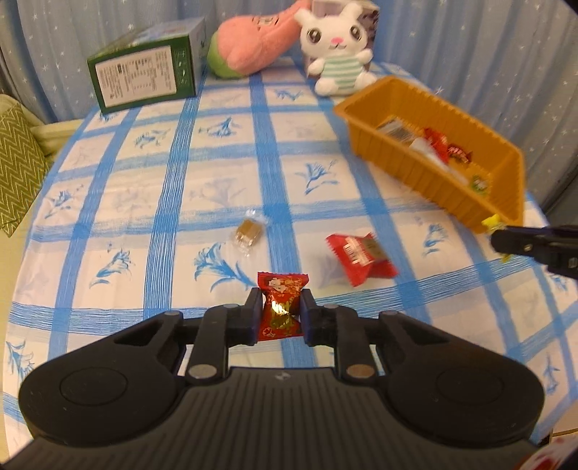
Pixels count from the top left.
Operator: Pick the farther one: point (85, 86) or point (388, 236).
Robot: point (85, 86)
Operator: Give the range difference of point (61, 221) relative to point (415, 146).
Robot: about -8.0 cm
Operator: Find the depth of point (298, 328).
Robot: about 13.8 cm
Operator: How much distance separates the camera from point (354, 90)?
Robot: about 43.9 cm
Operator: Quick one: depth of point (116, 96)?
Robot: about 39.2 cm
